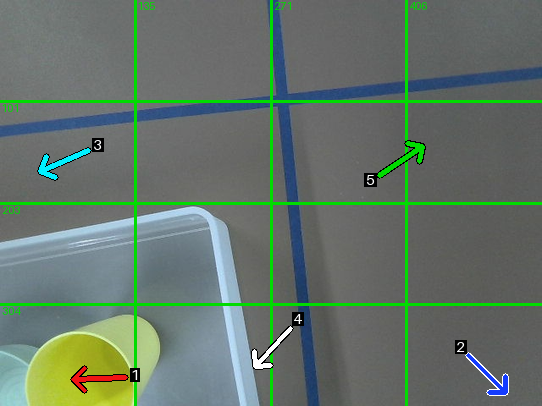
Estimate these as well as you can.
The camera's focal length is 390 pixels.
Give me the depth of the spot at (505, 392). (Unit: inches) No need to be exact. 13
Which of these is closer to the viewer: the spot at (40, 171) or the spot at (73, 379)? spot at (73, 379)
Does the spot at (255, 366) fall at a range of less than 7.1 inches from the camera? Nope.
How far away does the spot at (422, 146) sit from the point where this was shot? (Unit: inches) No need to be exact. 13
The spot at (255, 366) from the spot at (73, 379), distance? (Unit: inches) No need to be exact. 6
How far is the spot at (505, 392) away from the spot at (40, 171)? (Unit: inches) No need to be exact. 17
